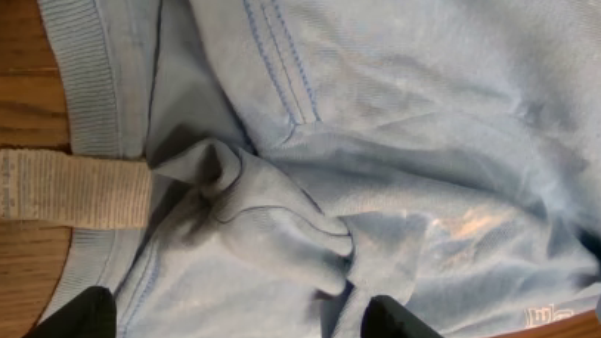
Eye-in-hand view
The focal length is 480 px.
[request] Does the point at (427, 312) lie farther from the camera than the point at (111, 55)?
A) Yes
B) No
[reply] A) Yes
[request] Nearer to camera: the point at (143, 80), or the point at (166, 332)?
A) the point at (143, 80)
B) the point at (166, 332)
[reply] A) the point at (143, 80)
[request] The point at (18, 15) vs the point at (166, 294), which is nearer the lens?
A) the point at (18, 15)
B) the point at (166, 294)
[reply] A) the point at (18, 15)
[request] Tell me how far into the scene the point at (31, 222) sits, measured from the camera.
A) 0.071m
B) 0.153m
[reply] B) 0.153m
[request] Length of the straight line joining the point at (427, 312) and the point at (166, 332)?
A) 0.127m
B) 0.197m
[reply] A) 0.127m
